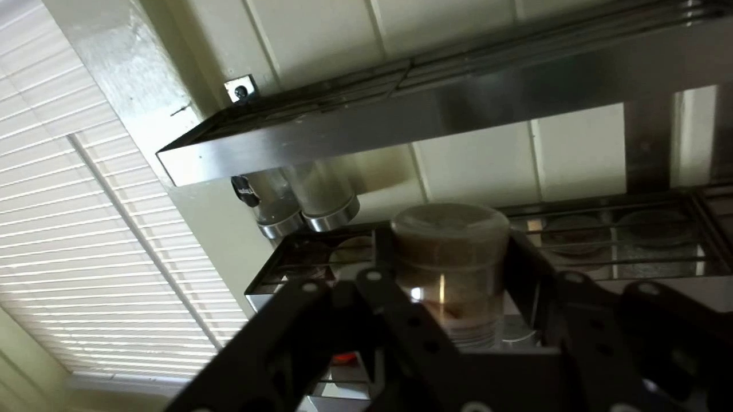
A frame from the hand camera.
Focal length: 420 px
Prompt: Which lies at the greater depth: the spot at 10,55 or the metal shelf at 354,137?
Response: The spot at 10,55, by depth.

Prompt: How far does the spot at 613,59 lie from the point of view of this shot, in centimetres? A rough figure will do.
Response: 18 centimetres or so.

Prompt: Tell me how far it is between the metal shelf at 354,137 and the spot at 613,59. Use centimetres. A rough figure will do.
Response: I get 12 centimetres.

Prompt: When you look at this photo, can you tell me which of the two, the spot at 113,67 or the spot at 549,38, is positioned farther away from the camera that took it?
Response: The more distant is the spot at 113,67.

